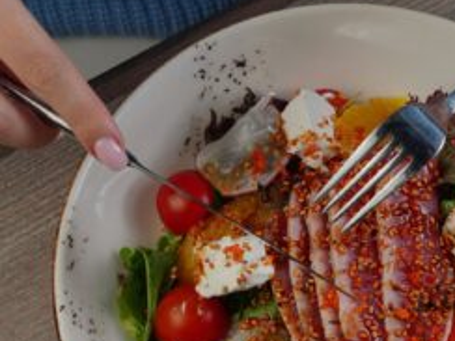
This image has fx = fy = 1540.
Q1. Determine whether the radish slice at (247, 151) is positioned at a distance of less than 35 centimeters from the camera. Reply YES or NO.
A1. NO

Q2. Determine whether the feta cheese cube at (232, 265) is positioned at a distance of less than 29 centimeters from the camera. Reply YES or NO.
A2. NO

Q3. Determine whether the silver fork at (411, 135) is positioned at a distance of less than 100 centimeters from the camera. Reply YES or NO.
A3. YES

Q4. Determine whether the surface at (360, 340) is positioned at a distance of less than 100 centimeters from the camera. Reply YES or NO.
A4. YES

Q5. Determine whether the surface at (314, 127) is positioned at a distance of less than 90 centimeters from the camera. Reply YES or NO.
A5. YES

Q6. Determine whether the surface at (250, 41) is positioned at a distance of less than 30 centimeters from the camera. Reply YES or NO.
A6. NO

